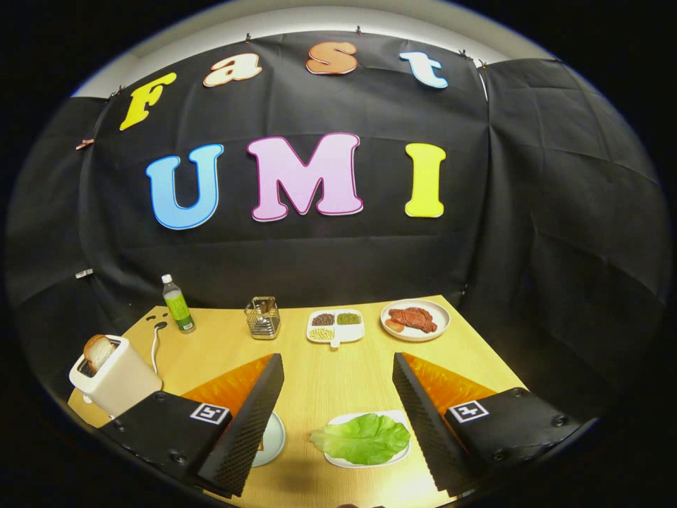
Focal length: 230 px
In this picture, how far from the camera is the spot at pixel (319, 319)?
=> around 64.9 cm
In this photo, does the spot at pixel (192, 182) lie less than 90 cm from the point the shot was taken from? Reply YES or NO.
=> YES
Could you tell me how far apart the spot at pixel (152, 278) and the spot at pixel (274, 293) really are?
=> around 55.4 cm
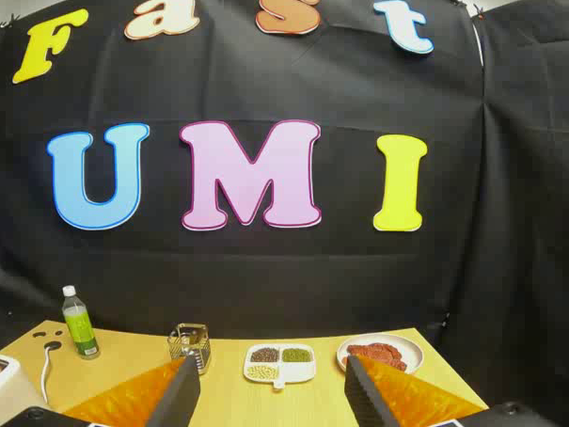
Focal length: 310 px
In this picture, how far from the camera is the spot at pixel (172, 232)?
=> around 77.2 cm
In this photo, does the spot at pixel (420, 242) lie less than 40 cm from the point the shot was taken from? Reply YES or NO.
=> NO
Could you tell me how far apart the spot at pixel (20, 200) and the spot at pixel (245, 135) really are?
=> around 75.4 cm
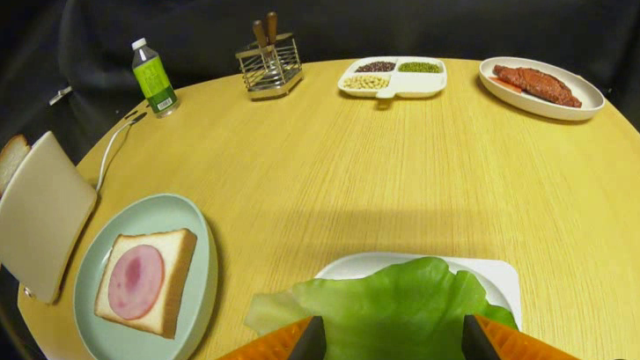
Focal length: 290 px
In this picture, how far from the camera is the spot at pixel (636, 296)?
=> around 9.5 cm
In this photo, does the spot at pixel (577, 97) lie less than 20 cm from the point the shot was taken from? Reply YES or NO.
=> NO
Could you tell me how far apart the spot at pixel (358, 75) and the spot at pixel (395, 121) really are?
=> around 15.0 cm
